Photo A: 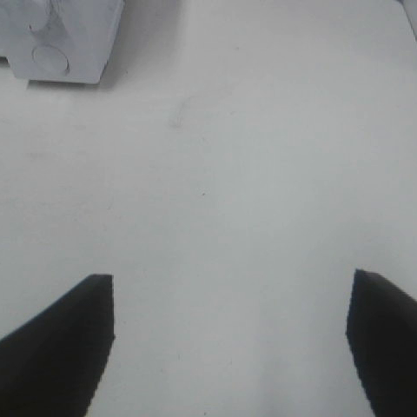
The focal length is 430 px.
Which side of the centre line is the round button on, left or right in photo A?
left

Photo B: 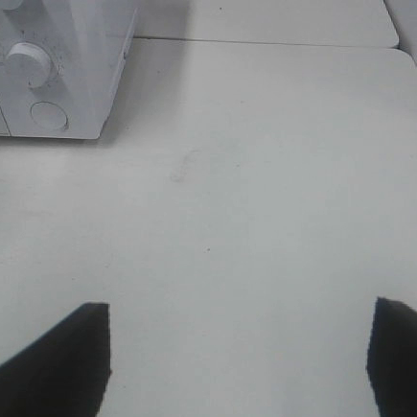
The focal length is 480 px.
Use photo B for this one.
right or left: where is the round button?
left

